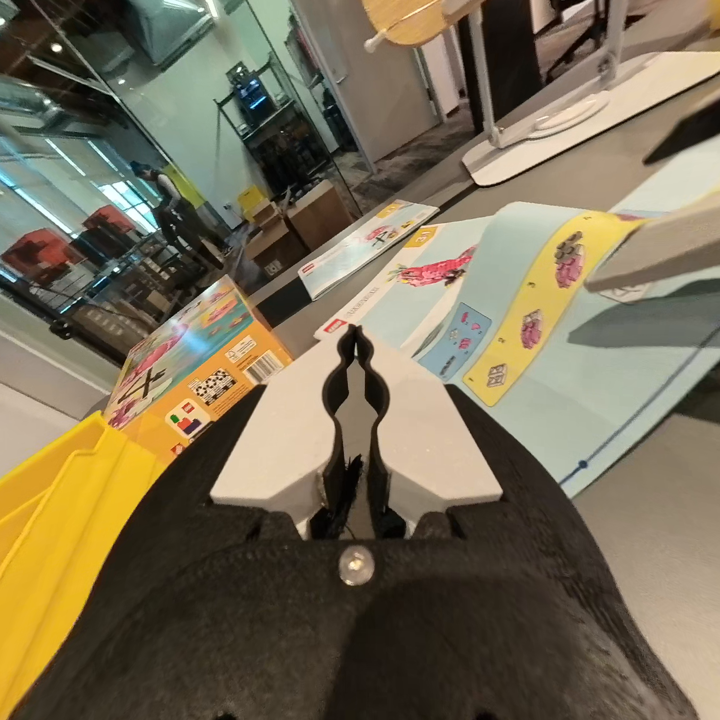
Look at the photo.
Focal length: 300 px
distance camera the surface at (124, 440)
21.0 cm

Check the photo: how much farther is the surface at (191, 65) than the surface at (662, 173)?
428.1 cm

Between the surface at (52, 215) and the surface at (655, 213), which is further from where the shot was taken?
The surface at (52, 215)

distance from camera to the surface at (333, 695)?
3.8 cm

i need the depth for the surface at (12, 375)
244.2 cm

